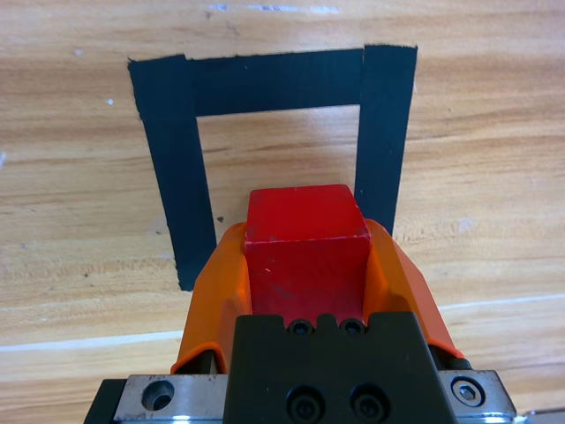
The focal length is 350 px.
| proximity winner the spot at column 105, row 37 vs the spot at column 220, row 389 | The spot at column 220, row 389 |
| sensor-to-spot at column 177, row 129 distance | 131 millimetres |
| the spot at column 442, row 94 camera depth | 133 millimetres |
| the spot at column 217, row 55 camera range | 120 millimetres |
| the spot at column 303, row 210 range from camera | 125 millimetres |
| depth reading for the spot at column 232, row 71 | 123 millimetres |
